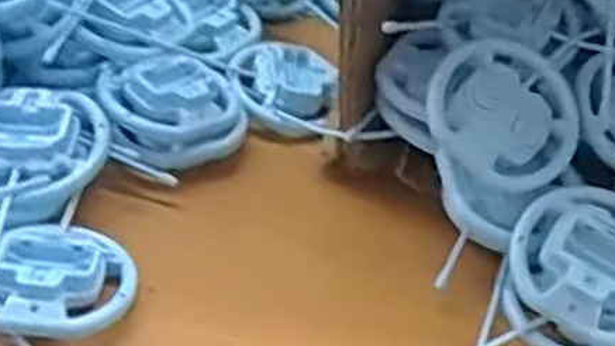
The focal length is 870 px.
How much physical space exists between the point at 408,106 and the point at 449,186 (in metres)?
0.073

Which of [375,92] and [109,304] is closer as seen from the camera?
[109,304]

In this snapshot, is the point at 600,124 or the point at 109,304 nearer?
the point at 109,304

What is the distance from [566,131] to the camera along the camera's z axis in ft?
1.923

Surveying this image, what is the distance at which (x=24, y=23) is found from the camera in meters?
0.665

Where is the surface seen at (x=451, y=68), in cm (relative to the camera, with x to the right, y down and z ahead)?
(9.6, -7.0, 58.6)

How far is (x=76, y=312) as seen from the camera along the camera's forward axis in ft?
1.739

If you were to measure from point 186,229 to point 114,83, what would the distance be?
0.124m

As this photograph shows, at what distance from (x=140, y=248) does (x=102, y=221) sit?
0.035m

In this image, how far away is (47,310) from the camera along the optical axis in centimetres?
52.2

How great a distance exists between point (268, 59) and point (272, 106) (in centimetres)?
5.2

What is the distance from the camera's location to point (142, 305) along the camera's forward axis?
57.4 centimetres

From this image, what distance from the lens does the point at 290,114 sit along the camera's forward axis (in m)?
0.717

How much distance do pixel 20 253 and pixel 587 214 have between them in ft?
1.166

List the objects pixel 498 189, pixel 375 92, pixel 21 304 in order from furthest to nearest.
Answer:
pixel 375 92
pixel 498 189
pixel 21 304

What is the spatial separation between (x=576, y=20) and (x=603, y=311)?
23.1cm

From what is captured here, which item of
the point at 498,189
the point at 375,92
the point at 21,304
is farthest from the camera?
the point at 375,92

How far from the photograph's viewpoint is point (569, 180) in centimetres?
60.8

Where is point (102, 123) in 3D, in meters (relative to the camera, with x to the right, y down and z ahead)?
(-0.149, -0.036, 0.641)

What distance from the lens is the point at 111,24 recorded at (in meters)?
0.692

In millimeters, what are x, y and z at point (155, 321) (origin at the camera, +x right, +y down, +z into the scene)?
(-100, 97, 571)

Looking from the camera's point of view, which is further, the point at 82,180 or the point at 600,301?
the point at 82,180

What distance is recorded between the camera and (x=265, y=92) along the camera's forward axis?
2.365 ft
